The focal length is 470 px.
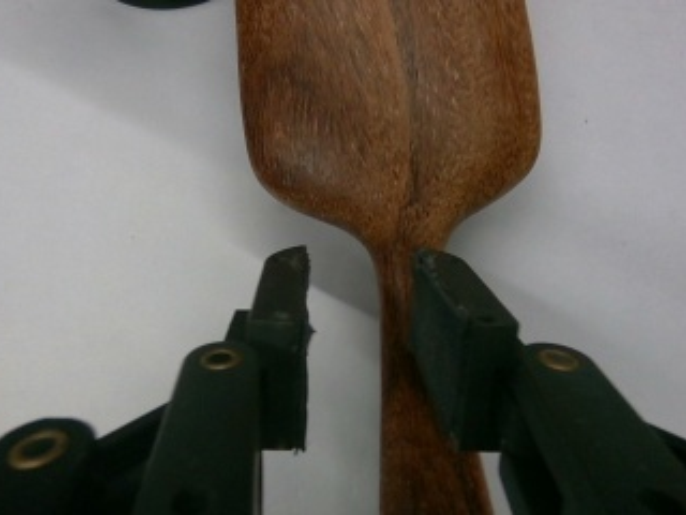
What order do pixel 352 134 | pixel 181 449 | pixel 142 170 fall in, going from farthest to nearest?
1. pixel 142 170
2. pixel 352 134
3. pixel 181 449

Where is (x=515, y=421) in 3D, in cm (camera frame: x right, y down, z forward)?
(2.6, 2.4, 7.0)

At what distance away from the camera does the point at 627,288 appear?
0.147m

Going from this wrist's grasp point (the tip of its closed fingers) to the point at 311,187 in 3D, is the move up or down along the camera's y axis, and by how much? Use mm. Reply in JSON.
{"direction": "up", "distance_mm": 22}

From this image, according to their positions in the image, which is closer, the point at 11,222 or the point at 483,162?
the point at 483,162

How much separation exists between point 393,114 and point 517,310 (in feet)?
0.255

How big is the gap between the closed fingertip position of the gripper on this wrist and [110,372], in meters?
0.083

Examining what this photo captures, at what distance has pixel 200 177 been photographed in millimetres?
156

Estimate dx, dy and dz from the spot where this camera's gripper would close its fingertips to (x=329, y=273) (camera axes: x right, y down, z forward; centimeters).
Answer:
(-0.8, -0.1, 3.5)

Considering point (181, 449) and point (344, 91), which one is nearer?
point (181, 449)

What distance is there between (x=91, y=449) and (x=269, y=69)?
83 millimetres

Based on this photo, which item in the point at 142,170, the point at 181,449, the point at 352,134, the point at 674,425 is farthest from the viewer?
the point at 142,170

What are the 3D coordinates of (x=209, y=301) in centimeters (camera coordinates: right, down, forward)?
(-4.2, 1.4, 14.4)

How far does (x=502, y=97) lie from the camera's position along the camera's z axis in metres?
0.104

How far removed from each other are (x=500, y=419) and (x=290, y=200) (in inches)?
2.43

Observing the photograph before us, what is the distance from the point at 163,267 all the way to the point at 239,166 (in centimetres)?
4.2

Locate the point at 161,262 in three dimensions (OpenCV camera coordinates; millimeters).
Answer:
(-59, 2, 148)

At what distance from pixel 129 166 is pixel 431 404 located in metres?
0.127

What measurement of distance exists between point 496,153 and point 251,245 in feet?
0.265

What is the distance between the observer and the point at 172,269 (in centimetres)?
14.7

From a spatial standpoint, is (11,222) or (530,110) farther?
(11,222)

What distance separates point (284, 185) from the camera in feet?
0.341

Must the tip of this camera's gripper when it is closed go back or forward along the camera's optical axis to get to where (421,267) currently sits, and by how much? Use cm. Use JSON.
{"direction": "back", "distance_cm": 2.1}

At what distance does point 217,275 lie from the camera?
14.7cm

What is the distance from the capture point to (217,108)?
6.45 inches

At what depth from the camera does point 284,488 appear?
130 millimetres

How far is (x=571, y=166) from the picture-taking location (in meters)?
0.158
